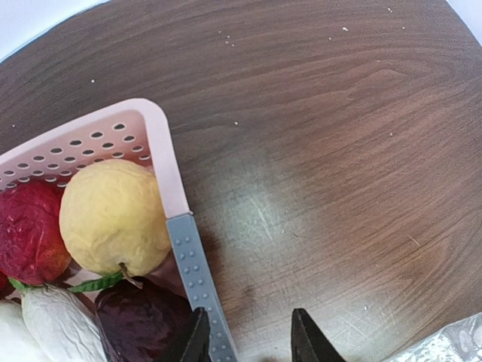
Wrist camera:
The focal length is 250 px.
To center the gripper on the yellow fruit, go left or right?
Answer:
left
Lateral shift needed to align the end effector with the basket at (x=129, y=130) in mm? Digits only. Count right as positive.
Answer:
-68
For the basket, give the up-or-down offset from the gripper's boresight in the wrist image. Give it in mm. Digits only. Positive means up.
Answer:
+63
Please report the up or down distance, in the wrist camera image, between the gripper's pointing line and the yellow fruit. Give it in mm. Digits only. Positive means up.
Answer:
+26
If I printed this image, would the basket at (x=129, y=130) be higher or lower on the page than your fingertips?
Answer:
higher
